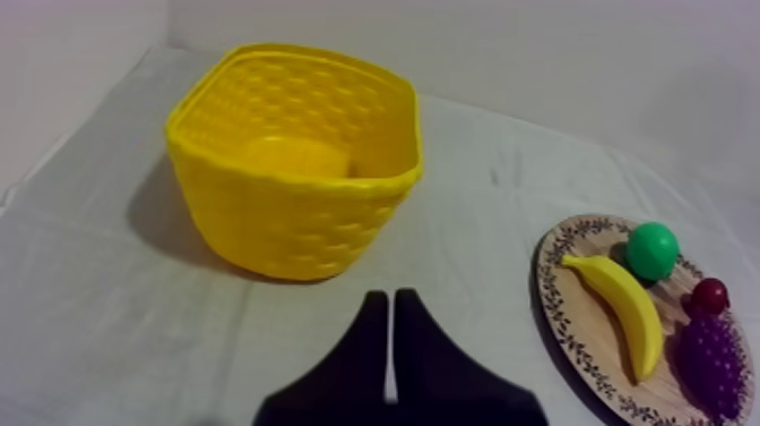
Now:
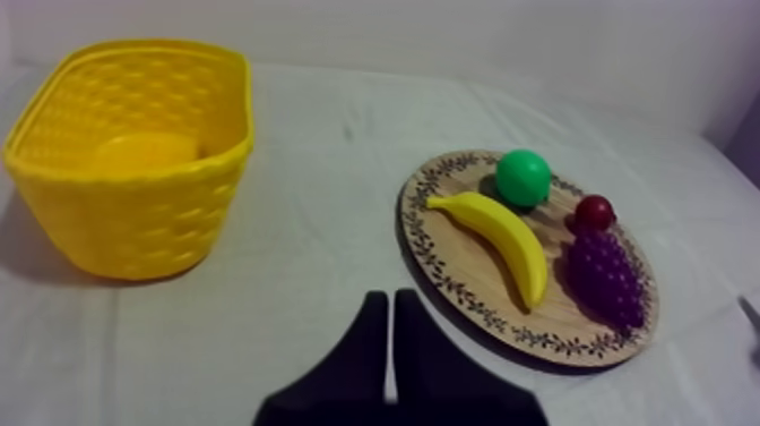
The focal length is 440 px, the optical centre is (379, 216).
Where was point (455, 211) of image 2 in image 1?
[586, 272]
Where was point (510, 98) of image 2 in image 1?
[647, 168]
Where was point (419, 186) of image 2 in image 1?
[556, 242]
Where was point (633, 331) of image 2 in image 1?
[725, 422]
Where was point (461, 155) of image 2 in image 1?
[598, 219]
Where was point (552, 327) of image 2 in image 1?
[654, 403]
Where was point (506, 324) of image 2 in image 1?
[614, 391]
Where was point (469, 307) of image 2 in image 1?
[585, 368]
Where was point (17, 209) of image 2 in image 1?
[160, 181]
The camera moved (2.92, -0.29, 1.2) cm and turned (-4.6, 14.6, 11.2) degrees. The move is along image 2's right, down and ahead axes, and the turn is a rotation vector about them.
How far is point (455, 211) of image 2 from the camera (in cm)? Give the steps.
Same point in image 1: (586, 272)
Lens distortion: too large to triangulate
Estimated depth ≈ 44.6 cm
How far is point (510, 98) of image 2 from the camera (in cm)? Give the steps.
Same point in image 1: (647, 168)
Lens distortion: too large to triangulate
Estimated depth ≈ 77.3 cm
